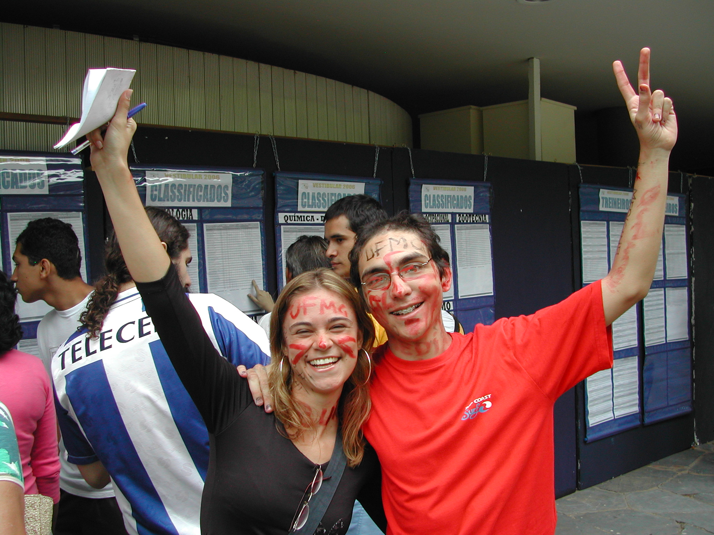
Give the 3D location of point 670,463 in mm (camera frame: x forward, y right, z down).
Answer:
(5277, 2953, 1852)

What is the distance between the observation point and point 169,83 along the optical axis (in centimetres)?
350

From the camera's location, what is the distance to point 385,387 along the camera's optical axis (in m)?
1.53

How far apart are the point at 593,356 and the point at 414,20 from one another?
309 centimetres

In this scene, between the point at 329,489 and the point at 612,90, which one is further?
the point at 612,90

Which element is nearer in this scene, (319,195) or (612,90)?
(319,195)

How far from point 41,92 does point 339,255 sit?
1970 mm

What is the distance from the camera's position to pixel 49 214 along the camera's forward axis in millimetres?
2566

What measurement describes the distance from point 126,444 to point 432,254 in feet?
3.45

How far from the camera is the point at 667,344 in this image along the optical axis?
527cm

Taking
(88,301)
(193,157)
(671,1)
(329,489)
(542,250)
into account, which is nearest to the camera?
(329,489)

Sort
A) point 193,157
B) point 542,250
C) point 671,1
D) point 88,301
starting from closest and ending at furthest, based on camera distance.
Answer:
point 88,301 < point 193,157 < point 671,1 < point 542,250

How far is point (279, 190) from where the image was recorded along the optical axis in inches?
128

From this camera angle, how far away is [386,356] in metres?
1.60

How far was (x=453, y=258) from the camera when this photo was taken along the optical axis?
158 inches

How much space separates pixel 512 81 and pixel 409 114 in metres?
1.10

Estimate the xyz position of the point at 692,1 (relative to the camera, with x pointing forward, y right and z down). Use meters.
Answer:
(3.71, 2.22, -1.76)

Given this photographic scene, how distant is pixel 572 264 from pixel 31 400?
4.11 m

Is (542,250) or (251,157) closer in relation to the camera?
(251,157)

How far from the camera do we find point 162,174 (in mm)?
2846

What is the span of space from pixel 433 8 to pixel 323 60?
48.8 inches

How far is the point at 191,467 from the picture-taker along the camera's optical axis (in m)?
1.64

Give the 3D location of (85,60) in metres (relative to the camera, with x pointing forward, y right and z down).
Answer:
(3.25, -1.58, -1.21)
